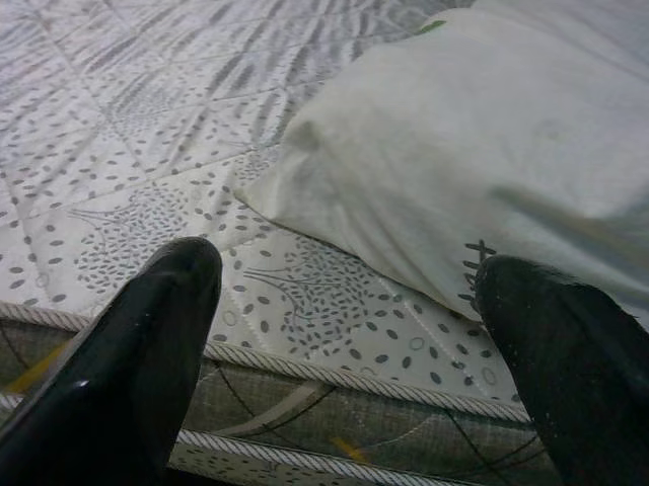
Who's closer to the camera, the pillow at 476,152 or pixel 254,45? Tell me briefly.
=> The pillow at 476,152 sits closer.
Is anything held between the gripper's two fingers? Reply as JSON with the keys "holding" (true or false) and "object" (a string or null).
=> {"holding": false, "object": null}
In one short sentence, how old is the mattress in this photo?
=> The photo can't show how old the mattress is.
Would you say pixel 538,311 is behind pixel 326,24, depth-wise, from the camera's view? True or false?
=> False
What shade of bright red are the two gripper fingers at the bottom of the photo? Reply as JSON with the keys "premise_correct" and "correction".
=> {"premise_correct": false, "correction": "The gripper fingers are black, not bright red."}
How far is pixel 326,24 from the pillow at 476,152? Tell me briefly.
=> About 526 mm apart.
